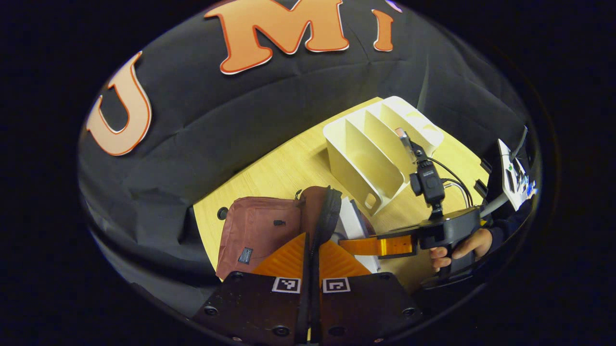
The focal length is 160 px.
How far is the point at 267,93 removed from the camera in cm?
34.7

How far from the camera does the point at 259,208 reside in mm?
374

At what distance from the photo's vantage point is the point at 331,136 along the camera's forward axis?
0.396 meters

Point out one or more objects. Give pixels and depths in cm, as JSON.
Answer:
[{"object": "table", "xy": [288, 168], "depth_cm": 54.8}, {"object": "empty bookshelf", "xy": [370, 149], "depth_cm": 35.3}, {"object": "schoolbag", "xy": [257, 231], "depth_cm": 35.4}]

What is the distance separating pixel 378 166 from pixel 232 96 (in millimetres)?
417

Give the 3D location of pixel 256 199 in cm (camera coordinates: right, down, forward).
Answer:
(-13.0, 7.0, 38.2)

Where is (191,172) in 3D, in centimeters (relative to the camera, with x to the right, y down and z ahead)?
(-36.4, -1.2, 39.3)

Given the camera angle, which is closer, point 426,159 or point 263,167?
point 426,159

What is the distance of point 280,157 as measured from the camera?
0.581 metres

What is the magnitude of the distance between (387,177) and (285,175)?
1.090 ft

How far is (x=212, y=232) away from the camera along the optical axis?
45.2 centimetres

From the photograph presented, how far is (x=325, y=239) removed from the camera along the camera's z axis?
121 millimetres

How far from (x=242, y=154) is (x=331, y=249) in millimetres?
472

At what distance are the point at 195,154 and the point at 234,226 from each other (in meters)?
0.259

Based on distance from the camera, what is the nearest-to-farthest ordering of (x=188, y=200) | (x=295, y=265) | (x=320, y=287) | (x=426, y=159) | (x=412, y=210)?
(x=320, y=287), (x=295, y=265), (x=426, y=159), (x=412, y=210), (x=188, y=200)

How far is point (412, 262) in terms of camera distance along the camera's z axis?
0.953 ft

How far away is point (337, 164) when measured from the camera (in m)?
0.399

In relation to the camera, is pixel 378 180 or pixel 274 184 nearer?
pixel 378 180
